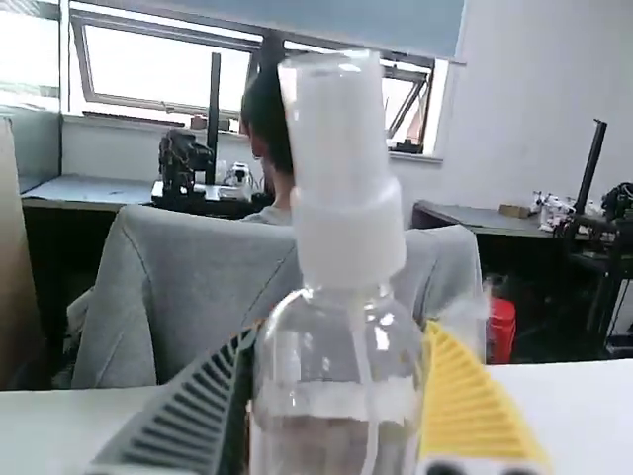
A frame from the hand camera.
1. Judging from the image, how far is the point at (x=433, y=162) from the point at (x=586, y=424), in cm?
I get 242.8 cm.
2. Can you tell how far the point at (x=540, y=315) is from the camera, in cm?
Maybe 232.8 cm.
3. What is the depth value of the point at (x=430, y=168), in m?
Around 2.783 m.
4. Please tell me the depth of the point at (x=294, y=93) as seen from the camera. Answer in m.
The depth is 0.085 m.
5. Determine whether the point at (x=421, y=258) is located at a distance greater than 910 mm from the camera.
No
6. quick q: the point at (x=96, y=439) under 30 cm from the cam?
No
